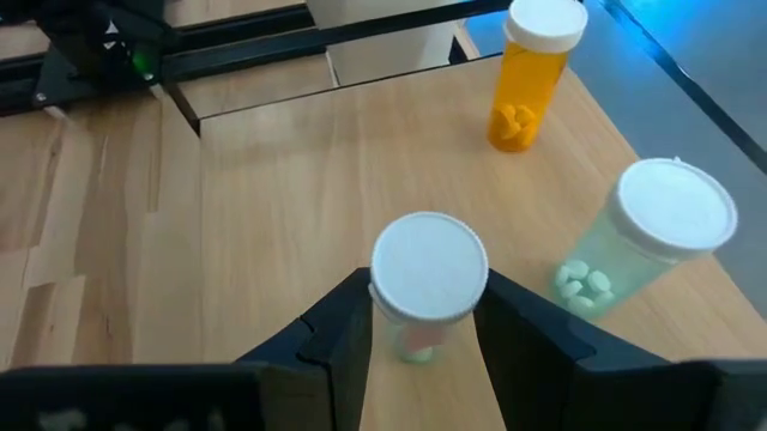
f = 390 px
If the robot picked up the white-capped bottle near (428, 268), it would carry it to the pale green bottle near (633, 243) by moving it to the right in the frame.
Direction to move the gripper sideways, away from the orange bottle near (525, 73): left.
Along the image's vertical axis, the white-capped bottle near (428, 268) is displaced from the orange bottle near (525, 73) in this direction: down.
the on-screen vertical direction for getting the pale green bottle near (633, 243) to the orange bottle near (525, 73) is up
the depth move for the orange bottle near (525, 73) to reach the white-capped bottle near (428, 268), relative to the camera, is closer
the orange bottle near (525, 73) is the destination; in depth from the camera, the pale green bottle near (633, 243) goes farther
